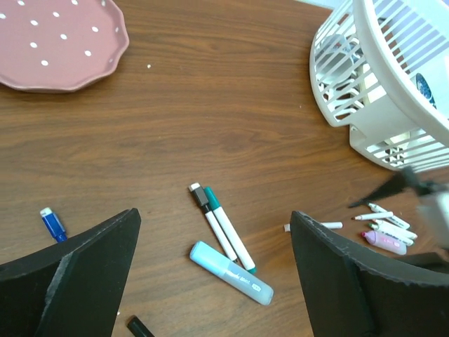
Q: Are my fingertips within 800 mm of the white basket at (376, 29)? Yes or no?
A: yes
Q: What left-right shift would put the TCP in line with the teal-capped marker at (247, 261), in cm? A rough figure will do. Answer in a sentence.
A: The side offset from the fingertips to the teal-capped marker at (247, 261) works out to 3 cm to the right.
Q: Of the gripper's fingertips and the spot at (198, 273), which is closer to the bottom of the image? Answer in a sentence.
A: The spot at (198, 273) is closer to the bottom edge than the gripper's fingertips.
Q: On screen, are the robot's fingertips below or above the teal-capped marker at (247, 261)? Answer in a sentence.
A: In the photo, the robot's fingertips are above the teal-capped marker at (247, 261).
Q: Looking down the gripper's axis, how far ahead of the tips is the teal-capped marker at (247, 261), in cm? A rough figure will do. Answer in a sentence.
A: In the pointing direction, the distance still to close between the jaws and the teal-capped marker at (247, 261) is 6 cm.
